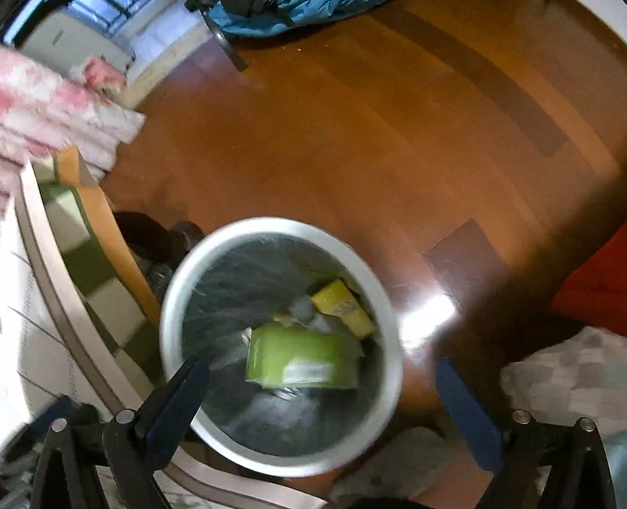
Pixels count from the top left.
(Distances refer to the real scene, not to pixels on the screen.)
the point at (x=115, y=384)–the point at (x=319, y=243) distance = 0.26 meters.
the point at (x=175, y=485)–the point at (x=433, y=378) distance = 0.44 meters.
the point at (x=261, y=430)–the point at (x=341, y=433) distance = 0.10 meters.
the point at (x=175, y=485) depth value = 0.18 meters.
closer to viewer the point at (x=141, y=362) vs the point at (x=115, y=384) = The point at (x=115, y=384).
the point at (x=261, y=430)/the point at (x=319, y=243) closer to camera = The point at (x=319, y=243).
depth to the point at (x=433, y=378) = 0.42 meters.
